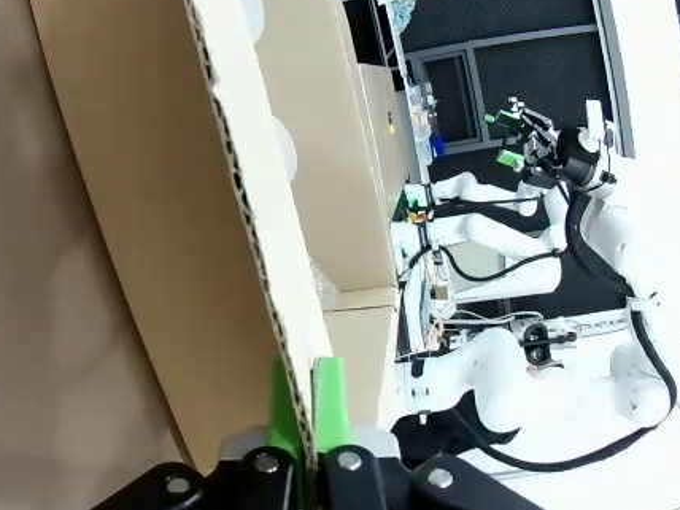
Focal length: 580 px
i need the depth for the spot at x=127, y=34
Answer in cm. Roughly 19.8 centimeters from the viewpoint.
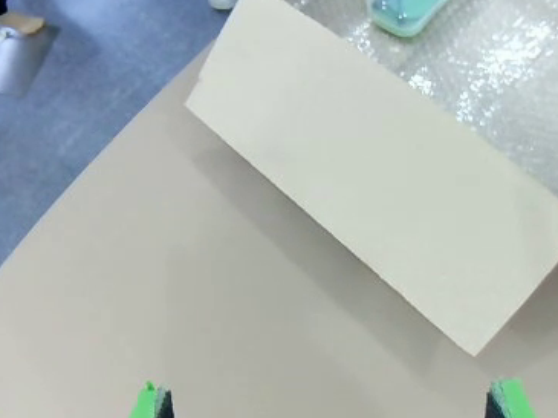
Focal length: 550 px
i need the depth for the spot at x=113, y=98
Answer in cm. Roughly 172.0 centimeters from the viewpoint.
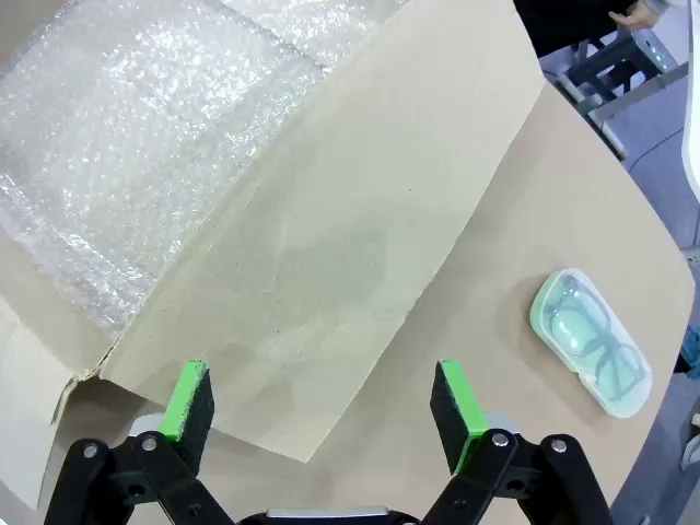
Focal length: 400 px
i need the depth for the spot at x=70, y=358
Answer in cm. Roughly 12.8 centimeters from the viewpoint.
